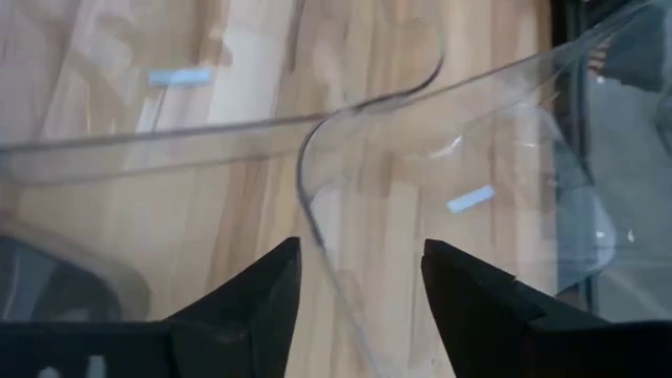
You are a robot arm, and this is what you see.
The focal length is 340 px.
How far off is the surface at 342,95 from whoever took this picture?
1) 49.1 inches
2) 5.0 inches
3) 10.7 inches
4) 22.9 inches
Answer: 3)
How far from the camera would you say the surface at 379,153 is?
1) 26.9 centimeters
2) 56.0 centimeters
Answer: 1)
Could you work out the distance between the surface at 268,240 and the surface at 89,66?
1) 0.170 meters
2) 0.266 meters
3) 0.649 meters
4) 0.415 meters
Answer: 1)
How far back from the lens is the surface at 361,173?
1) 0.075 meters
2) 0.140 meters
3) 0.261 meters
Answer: 3)
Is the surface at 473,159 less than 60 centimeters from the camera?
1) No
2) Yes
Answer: 2)
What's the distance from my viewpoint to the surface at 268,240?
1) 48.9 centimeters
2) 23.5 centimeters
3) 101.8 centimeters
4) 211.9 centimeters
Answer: 2)
